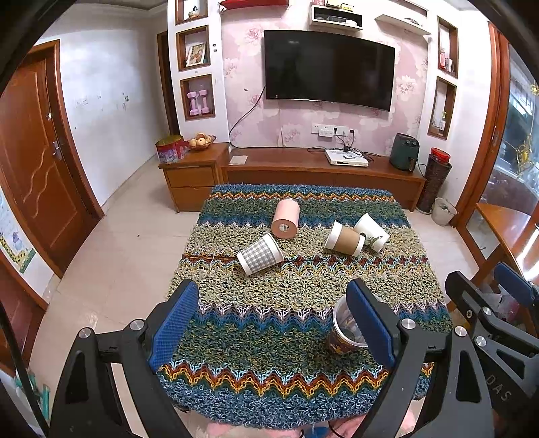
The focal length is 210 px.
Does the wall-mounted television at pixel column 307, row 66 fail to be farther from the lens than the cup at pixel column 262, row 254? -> no
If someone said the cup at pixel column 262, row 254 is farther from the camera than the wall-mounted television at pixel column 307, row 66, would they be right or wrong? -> wrong
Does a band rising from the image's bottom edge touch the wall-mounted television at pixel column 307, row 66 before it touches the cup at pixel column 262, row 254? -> no
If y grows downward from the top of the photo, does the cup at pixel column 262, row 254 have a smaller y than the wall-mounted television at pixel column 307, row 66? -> no
